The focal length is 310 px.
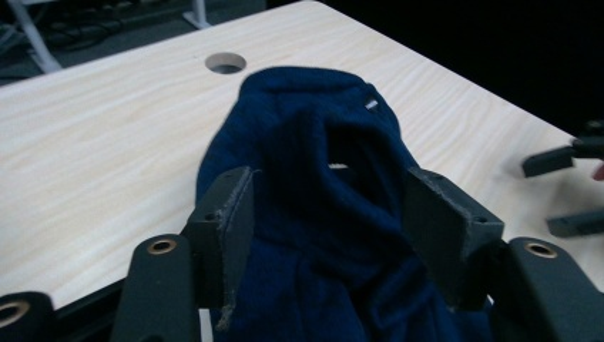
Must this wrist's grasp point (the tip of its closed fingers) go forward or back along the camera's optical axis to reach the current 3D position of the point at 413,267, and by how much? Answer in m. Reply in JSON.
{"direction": "forward", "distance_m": 0.054}

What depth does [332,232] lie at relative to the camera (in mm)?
161

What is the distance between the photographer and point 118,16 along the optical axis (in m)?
1.688

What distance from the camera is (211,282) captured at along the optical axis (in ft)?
0.239

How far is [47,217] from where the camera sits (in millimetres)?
225

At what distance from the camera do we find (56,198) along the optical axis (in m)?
0.235

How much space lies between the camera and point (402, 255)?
6.50 inches

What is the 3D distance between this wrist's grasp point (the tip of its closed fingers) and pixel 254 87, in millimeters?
101

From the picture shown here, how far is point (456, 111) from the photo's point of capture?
381mm

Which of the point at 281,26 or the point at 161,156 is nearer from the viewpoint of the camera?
the point at 161,156

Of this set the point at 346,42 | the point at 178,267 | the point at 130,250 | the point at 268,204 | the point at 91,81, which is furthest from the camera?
the point at 346,42

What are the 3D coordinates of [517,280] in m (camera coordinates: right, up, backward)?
(0.042, -0.021, -0.060)

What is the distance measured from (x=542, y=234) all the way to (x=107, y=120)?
419 mm

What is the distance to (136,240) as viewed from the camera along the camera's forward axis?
0.223 m

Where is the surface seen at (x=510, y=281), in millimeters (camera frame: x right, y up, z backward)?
(43, -23, -63)

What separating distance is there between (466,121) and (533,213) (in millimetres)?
127

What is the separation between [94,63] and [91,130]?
0.369ft

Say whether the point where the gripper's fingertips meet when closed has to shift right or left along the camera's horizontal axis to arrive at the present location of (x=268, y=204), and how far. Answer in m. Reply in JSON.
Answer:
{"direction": "left", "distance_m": 0.028}

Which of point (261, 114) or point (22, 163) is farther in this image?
point (22, 163)

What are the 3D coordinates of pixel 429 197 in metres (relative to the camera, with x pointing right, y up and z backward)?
(0.036, -0.007, -0.087)

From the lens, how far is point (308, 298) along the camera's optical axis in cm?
15.8

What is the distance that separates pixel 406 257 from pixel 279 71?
13.0 cm

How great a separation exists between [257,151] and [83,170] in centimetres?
17.9

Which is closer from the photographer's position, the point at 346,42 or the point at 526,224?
the point at 526,224

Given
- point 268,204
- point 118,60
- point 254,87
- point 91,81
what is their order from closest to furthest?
point 268,204 < point 254,87 < point 91,81 < point 118,60

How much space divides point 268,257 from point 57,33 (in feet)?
6.342

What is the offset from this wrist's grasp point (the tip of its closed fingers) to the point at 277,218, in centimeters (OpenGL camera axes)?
(-2.3, -1.8, -5.1)
